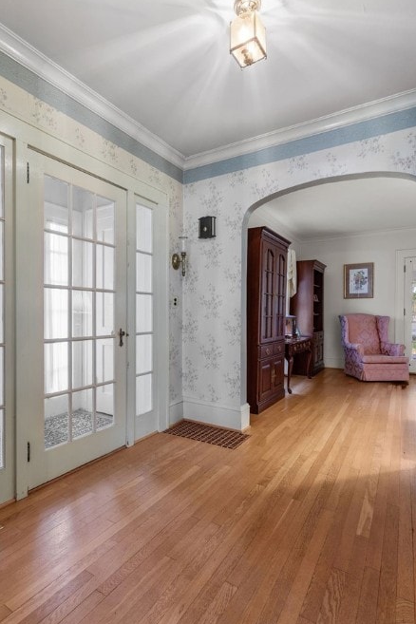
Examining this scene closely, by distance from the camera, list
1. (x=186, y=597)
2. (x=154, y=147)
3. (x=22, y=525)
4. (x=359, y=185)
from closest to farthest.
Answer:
(x=186, y=597)
(x=22, y=525)
(x=154, y=147)
(x=359, y=185)

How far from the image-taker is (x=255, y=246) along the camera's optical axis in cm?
373

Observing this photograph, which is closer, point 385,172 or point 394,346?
point 385,172

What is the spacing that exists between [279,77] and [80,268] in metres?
1.88

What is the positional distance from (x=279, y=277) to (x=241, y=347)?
1.54m

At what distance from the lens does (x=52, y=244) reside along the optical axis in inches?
85.7

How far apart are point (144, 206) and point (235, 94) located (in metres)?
1.16

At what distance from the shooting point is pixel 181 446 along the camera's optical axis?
273cm

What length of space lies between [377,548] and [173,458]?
4.64 feet

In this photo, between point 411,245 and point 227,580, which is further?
point 411,245

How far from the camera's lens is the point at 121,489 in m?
2.06

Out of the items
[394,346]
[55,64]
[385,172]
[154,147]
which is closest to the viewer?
[55,64]

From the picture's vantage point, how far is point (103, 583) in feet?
4.44

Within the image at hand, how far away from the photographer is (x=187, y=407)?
3.38 metres

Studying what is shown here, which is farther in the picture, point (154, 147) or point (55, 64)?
point (154, 147)

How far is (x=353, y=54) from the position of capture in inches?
77.8

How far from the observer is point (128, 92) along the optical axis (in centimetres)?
229

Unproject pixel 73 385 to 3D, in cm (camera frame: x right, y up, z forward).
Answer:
(-96, -52, 227)

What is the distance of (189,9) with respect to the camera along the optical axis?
5.43 ft

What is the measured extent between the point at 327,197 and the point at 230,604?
14.4 ft

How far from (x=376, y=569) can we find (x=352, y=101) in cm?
289

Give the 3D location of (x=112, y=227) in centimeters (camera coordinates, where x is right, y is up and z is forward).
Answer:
(-77, 68, 255)

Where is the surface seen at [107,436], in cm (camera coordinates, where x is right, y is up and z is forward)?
(-79, -97, 252)
